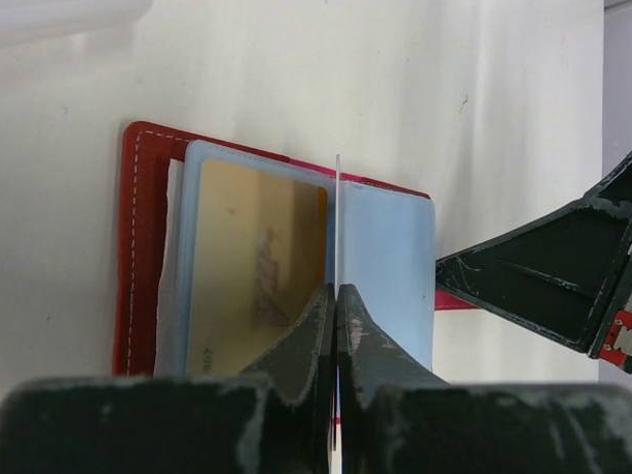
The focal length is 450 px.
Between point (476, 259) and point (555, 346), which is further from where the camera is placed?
point (555, 346)

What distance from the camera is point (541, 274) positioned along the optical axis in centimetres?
18.9

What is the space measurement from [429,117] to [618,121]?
517 millimetres

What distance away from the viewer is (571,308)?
18.1 centimetres

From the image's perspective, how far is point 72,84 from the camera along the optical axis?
12.0cm

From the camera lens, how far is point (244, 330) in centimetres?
13.8

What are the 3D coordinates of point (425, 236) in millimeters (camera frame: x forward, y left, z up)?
(213, -53, 0)

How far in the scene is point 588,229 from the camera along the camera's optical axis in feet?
0.61

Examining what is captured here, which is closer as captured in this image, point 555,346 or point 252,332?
point 252,332

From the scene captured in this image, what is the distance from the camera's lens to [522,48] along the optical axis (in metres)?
0.35

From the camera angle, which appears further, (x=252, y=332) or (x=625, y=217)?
(x=625, y=217)

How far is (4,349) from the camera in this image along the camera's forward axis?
0.11m

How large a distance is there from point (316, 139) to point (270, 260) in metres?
0.06

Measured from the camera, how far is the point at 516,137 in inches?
13.27

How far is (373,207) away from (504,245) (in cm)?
6.8

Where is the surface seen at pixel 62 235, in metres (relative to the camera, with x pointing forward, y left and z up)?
(0.117, 0.065, 0.000)

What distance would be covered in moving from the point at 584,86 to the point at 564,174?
14.5 centimetres

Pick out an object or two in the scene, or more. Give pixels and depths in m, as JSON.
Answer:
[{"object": "red wallet", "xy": [142, 248], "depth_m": 0.127}, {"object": "table", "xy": [312, 72], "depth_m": 0.183}]
